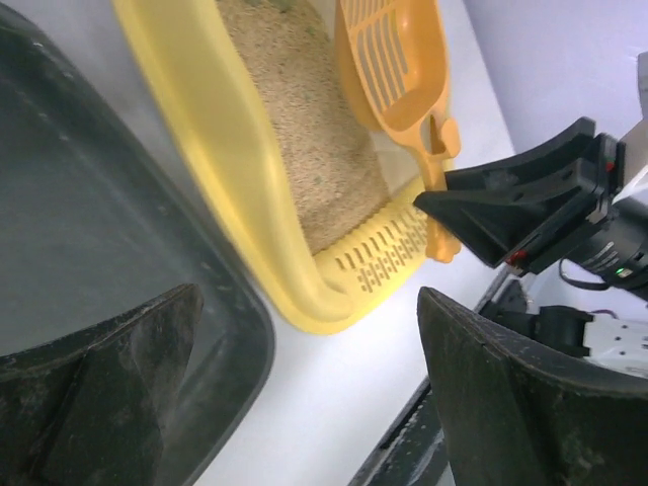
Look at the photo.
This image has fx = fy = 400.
how far is it the litter box seen at x=223, y=152 to the tray seen at x=111, y=203
Measure in mm. No need to be exact. Reply in plain English.
Answer: Close to 116mm.
how far is it pixel x=473, y=28 to pixel x=44, y=211
Measure in mm. No need to be exact. Reply in plain English.
Answer: Close to 716mm.
how far is it pixel x=618, y=320 to pixel x=372, y=165
Measure in mm. No need to be exact. Reply in plain English.
Answer: Close to 414mm.
how far is it pixel x=127, y=222 to pixel x=37, y=337
Measure in mm. No need to be exact. Reply in plain English.
Answer: Close to 108mm.
how about pixel x=37, y=337, is it farther than 700mm from the camera
Answer: no
